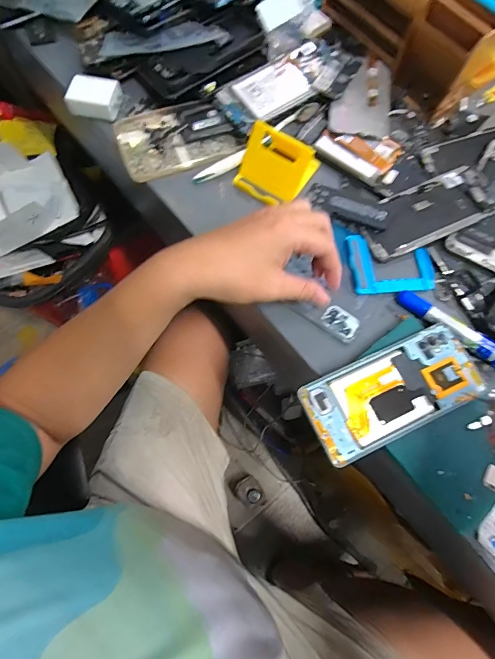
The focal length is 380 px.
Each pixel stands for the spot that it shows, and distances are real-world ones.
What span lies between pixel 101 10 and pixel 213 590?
66.8 centimetres

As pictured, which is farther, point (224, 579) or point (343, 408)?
point (224, 579)

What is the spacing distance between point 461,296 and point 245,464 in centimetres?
76.0

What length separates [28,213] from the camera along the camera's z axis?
70.0cm

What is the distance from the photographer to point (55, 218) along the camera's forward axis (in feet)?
2.466

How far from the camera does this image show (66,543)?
0.900 feet

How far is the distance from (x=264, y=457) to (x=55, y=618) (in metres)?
0.838

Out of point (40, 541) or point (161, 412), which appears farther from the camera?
point (161, 412)

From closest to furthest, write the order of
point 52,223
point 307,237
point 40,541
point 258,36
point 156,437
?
point 40,541, point 307,237, point 258,36, point 156,437, point 52,223

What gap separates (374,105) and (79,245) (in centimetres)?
61.9

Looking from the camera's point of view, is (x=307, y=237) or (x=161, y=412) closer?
(x=307, y=237)

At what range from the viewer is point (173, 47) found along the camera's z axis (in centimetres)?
44.2

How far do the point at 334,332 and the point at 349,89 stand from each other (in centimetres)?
30.1

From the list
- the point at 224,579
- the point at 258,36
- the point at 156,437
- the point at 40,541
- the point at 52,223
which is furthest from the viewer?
the point at 52,223

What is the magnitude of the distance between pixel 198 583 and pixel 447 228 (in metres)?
0.430

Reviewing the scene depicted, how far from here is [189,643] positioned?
262 millimetres

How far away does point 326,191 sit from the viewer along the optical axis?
1.412ft

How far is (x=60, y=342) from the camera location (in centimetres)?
35.3

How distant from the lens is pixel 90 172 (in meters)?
0.835

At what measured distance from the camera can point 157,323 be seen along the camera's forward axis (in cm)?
35.4

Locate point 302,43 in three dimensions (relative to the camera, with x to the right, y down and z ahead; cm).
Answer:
(6.8, -35.8, 47.8)

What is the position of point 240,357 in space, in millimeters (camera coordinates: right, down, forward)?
(-16, 65, 870)

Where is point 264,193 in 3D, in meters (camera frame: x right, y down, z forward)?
(0.020, -0.153, 0.432)
